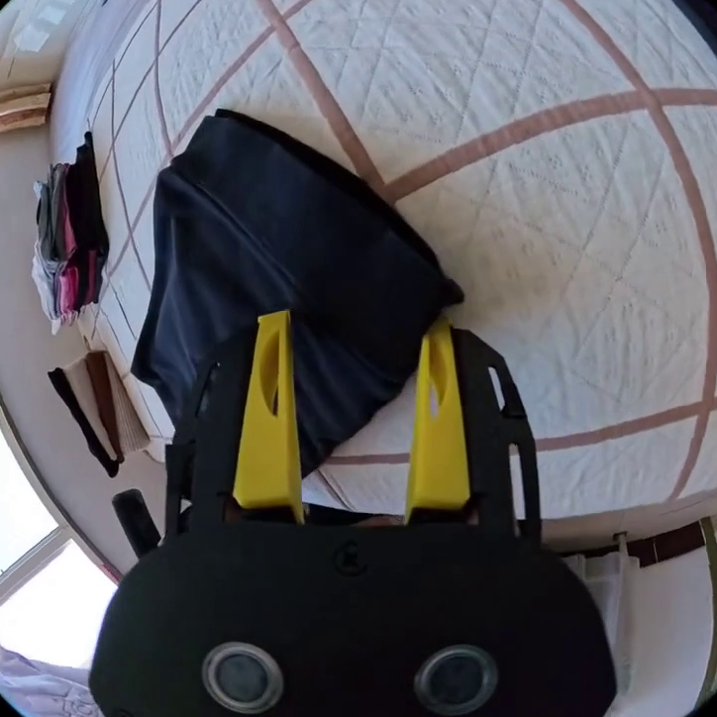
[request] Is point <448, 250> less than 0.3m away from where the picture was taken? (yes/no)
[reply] Yes.
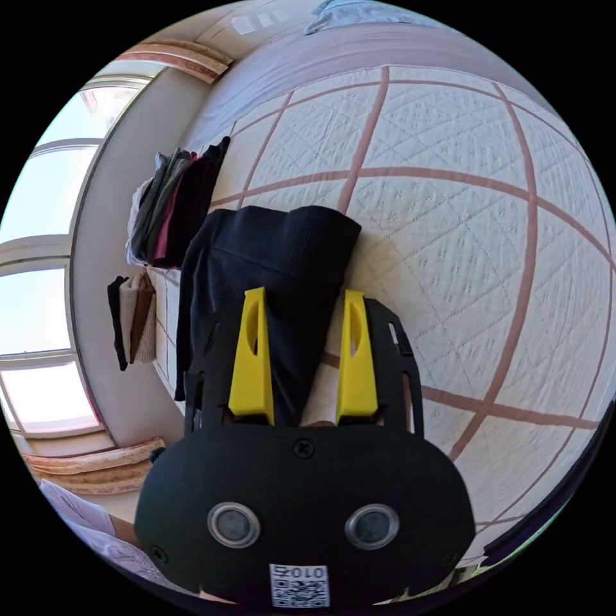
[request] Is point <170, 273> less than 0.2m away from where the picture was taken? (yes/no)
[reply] No.
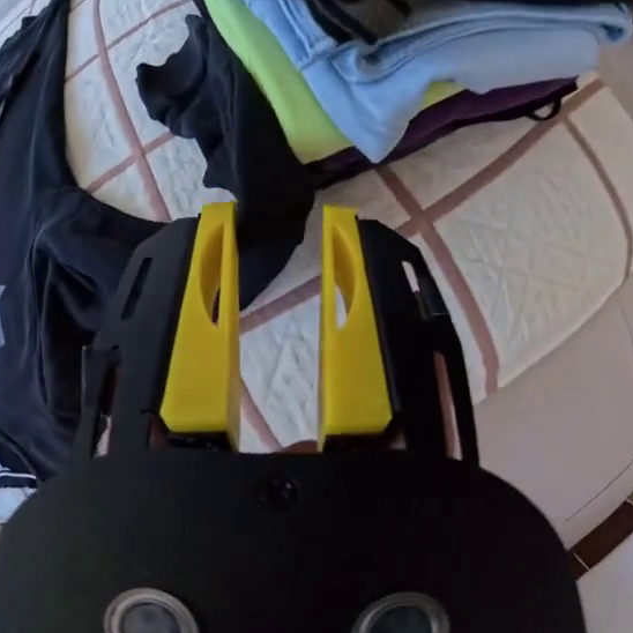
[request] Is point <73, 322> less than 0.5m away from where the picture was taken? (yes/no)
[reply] Yes.
